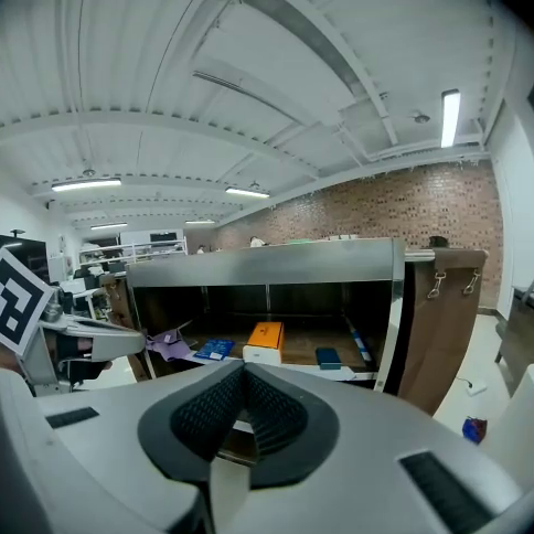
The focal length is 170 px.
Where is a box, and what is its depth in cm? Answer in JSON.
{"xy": [265, 344], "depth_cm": 38.7}
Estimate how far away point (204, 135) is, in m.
1.734
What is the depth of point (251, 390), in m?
0.097
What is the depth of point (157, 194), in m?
3.597
